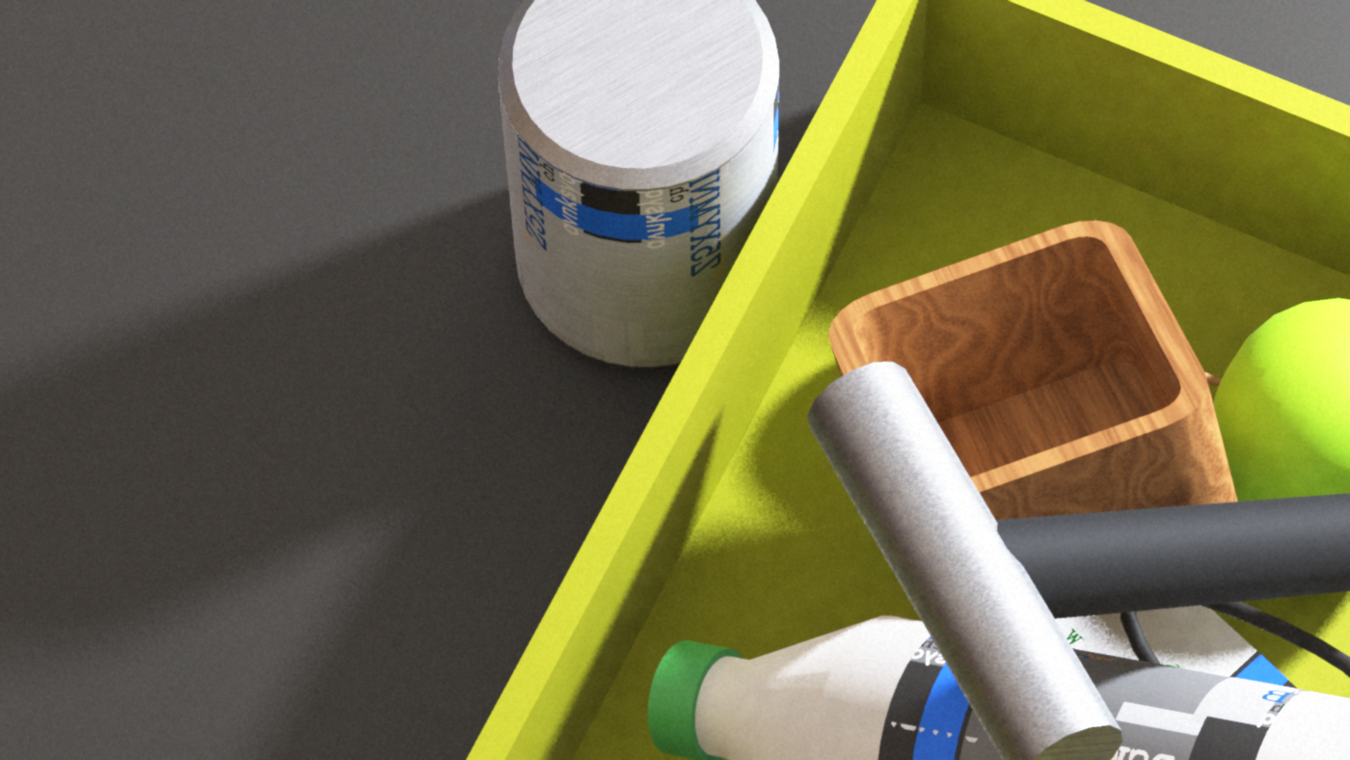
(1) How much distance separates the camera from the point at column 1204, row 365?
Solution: 4.2 ft
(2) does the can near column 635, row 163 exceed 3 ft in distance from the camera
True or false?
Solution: true
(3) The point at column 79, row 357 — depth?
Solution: 4.2 ft
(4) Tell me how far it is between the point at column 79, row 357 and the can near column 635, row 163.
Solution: 0.6 ft
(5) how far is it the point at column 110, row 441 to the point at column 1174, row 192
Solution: 1.0 ft
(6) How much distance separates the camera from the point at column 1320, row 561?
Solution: 3.7 ft
